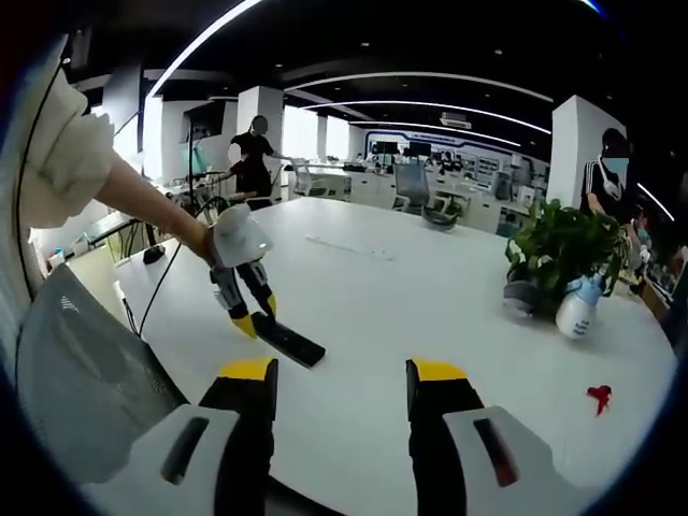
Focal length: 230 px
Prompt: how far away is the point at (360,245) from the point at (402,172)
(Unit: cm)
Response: 194 cm

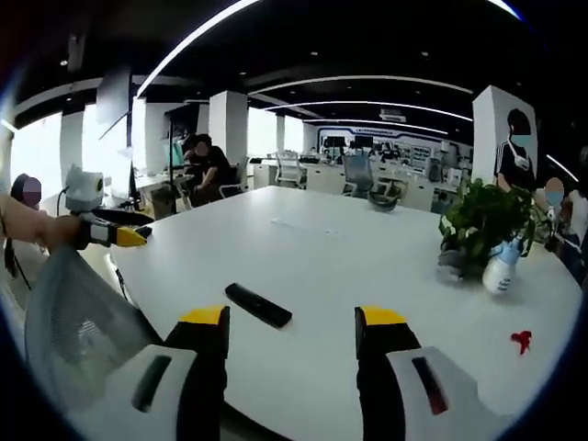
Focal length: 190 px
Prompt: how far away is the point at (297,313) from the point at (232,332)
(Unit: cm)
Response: 12 cm

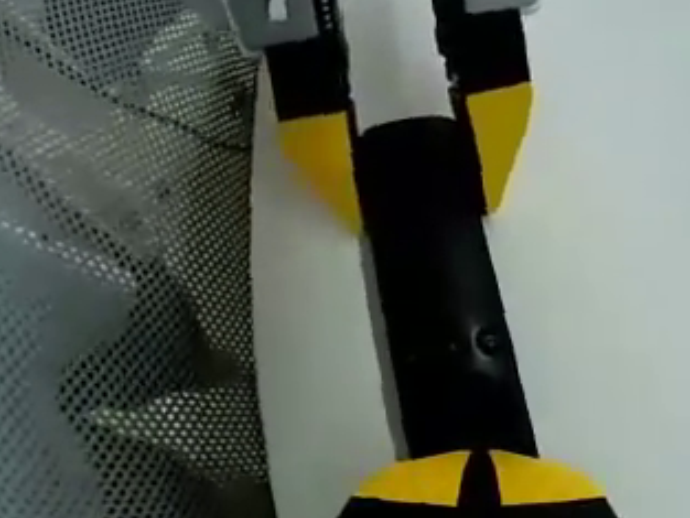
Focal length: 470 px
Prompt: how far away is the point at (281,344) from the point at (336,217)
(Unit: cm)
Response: 5 cm

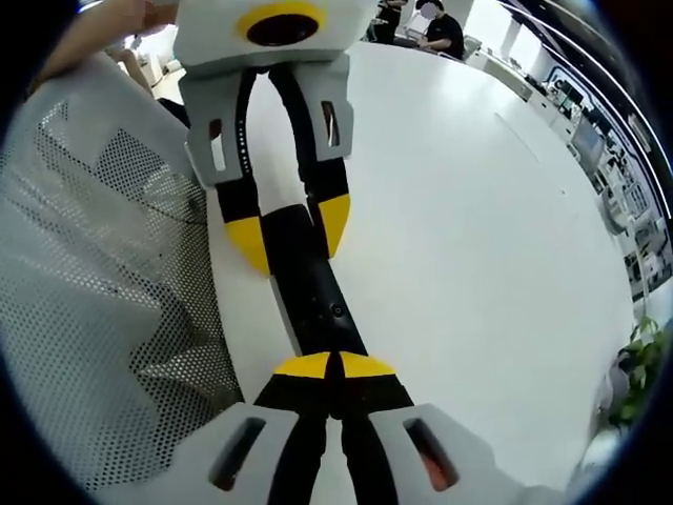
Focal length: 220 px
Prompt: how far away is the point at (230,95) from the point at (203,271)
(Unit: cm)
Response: 13 cm

